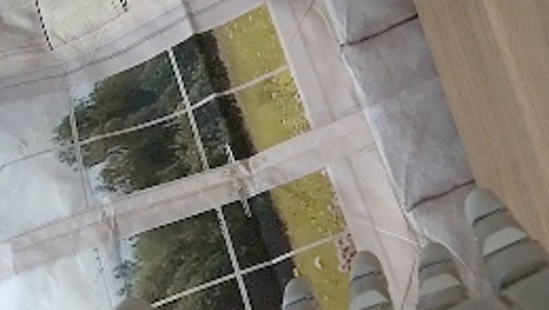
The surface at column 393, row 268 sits 47.8 cm from the camera.
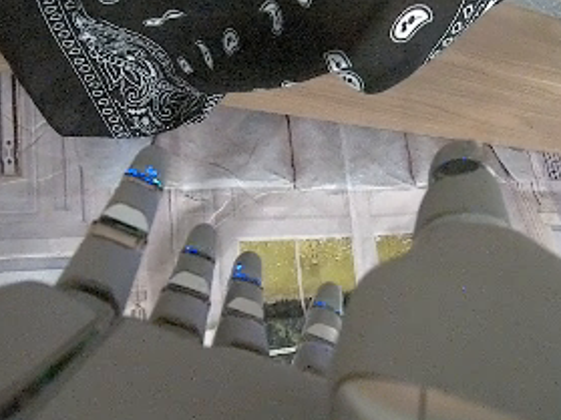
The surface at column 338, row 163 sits 61.7 cm from the camera.
